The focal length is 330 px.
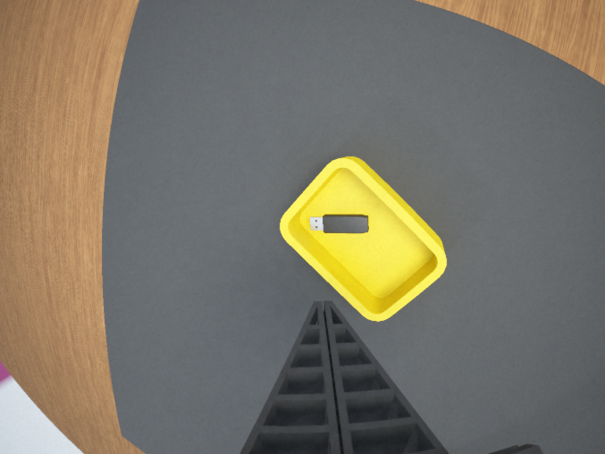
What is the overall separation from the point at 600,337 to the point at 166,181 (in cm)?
49.1

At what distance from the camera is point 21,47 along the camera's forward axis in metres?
1.439

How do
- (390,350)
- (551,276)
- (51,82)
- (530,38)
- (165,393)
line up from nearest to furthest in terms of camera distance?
(551,276) < (390,350) < (165,393) < (530,38) < (51,82)

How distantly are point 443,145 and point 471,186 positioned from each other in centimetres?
4.0

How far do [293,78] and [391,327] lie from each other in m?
0.243

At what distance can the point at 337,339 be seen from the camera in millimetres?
137

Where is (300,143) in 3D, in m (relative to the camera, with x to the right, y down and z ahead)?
(-0.001, -0.072, 0.277)

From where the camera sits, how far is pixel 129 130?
0.336 meters

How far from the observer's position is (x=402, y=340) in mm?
292

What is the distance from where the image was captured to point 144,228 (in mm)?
363

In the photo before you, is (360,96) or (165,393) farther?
(165,393)

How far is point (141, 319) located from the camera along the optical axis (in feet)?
1.350

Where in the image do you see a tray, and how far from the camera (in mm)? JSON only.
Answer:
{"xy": [373, 255], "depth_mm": 278}

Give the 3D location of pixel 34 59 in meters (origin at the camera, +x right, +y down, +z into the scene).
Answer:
(-1.704, -1.080, 1.401)

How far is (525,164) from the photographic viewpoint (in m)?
0.219

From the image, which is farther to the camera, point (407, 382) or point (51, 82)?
point (51, 82)

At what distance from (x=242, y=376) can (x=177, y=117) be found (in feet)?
1.020

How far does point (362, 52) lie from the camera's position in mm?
240

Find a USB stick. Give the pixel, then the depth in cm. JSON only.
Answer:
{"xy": [340, 223], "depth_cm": 27.1}
